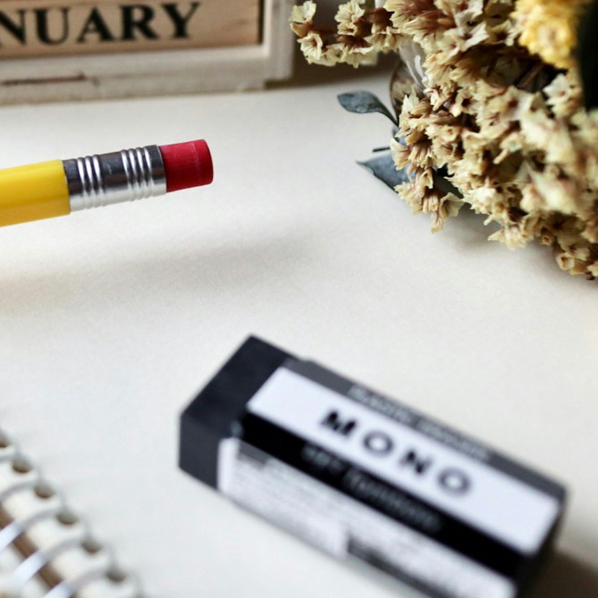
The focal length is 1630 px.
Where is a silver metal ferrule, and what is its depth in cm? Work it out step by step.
Pixel: (114, 177)
Edge pixels: (68, 186), (164, 168)
Span in pixels = sqrt((164 - 68)**2 + (186 - 168)**2) = 98 px
Physical span ~ 1.5 cm
Depth = focal length * physical span / span in pixels = 1630 * 1.5 / 98 = 24.9 cm
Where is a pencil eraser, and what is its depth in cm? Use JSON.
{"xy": [187, 165], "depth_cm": 25.6}
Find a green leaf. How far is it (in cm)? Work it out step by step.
Pixel: (364, 104)
Edge pixels: (338, 96), (397, 121)
Span in pixels = sqrt((397 - 338)**2 + (121 - 96)**2) = 64 px
Physical span ~ 1.1 cm
Depth = focal length * physical span / span in pixels = 1630 * 1.1 / 64 = 28.0 cm
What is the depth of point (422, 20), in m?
0.243
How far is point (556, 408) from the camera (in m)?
0.233
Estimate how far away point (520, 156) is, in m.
0.242
